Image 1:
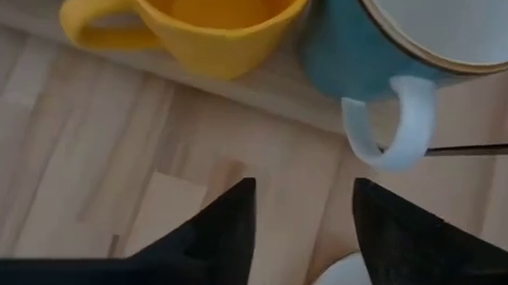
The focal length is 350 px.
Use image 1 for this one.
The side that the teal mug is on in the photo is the right.
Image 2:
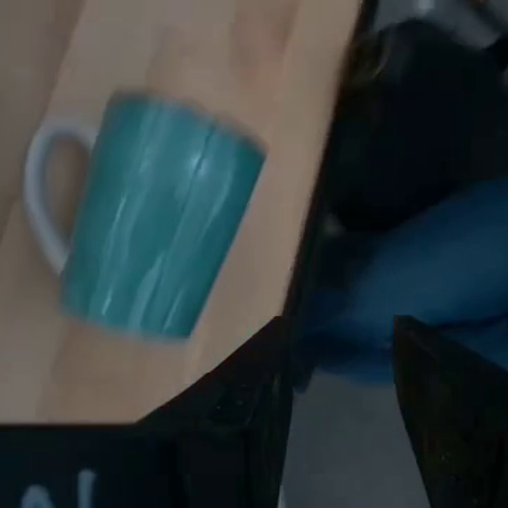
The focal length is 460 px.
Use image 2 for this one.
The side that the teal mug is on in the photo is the left.
